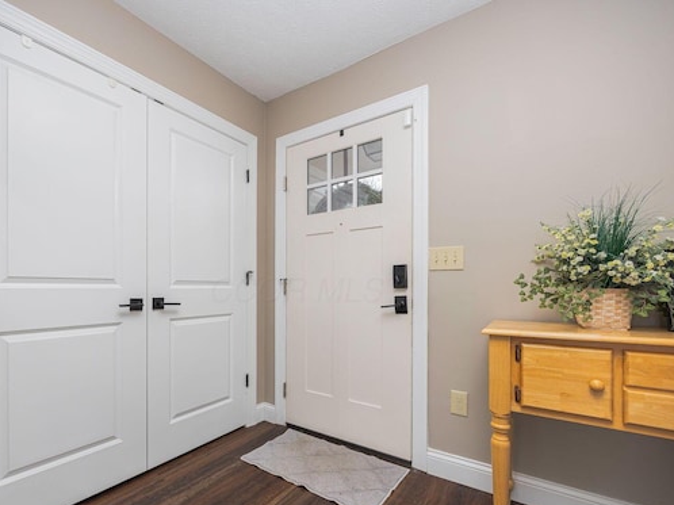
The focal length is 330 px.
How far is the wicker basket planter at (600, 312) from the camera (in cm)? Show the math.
Edges: (575, 317), (631, 317)
Actual span ≈ 20.9 cm
Apparent span = 631 − 575 = 56 px
Distance = focal length × actual span ÷ apparent span = 330 × 20.9 ÷ 56 = 123.2 cm
